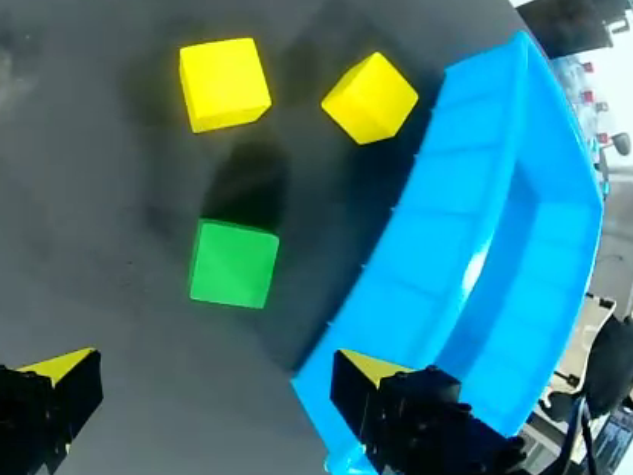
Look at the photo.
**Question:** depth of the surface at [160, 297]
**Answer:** Around 0.134 metres

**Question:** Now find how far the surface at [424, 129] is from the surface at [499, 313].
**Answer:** Around 0.150 metres

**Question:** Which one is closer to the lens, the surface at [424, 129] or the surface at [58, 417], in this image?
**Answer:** The surface at [58, 417]

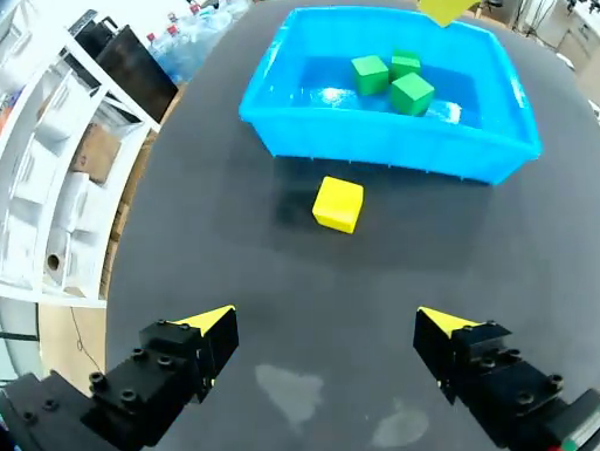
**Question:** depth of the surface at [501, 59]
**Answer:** Around 0.134 metres

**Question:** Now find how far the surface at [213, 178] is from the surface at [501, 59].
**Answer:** Around 0.320 metres

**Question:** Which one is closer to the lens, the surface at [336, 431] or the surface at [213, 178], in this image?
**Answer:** The surface at [336, 431]

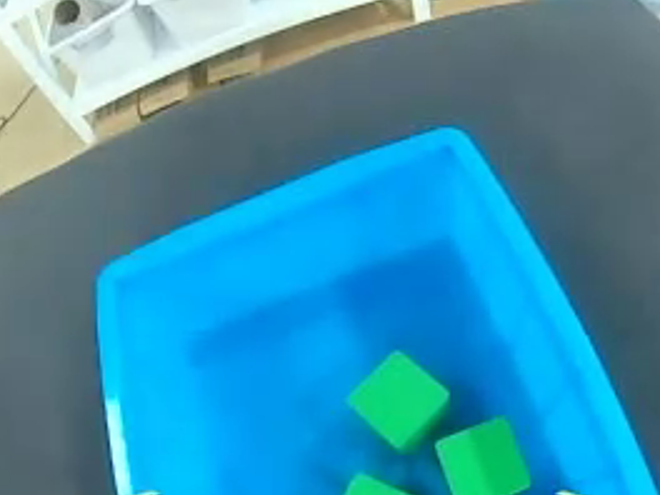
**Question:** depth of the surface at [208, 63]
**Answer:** Around 1.573 metres

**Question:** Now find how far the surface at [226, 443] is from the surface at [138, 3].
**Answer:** Around 1.380 metres

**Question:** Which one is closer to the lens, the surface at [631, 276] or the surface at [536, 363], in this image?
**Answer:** The surface at [536, 363]

